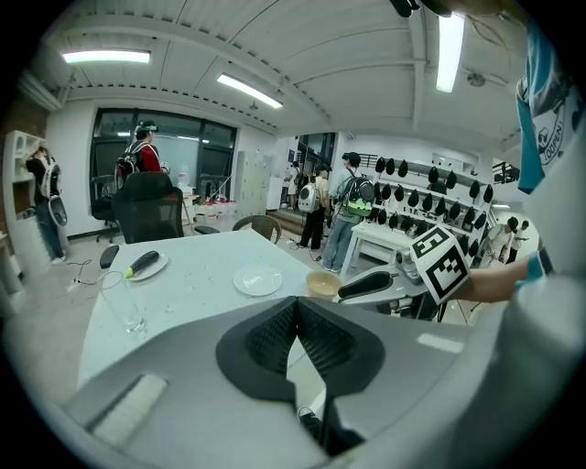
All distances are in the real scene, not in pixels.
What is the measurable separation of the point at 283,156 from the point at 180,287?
495.2cm

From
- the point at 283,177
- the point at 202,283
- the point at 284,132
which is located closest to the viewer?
the point at 202,283

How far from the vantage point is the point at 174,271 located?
36.1cm

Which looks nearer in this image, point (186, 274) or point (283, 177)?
point (186, 274)

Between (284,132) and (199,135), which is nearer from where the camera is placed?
(199,135)

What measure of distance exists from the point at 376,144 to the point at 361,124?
4.155 meters

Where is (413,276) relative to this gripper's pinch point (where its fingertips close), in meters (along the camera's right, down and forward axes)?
(0.153, 0.009, 0.040)

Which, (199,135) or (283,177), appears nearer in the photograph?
(199,135)

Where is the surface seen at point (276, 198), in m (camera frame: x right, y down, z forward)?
(-0.633, -1.047, 4.334)

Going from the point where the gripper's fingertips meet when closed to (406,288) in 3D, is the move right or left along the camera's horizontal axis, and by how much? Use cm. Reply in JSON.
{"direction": "right", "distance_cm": 14.5}

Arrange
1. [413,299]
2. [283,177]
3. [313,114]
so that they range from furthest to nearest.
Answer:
[283,177]
[313,114]
[413,299]

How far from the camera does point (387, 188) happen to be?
1893 millimetres

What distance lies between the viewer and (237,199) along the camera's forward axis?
345.4cm

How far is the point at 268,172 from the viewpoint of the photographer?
3.776 m

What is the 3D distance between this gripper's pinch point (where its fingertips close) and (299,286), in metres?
0.341

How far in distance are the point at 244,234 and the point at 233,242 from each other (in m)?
0.125

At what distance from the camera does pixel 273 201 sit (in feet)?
14.099

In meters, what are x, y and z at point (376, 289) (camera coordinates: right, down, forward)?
(0.121, 0.089, 0.181)

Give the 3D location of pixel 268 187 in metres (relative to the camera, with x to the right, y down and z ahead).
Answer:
(-0.815, -1.315, 4.014)

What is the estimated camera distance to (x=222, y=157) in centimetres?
327.3

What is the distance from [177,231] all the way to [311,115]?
11.746 feet

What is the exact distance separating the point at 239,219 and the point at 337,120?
3.455 m

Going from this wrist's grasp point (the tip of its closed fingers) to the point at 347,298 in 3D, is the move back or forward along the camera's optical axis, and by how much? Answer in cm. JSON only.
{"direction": "forward", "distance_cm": 8.3}

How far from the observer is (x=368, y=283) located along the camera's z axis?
22.1 cm

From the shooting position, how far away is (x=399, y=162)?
69.50 inches

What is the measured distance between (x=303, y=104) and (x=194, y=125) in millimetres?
2667

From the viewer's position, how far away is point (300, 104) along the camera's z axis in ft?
6.689
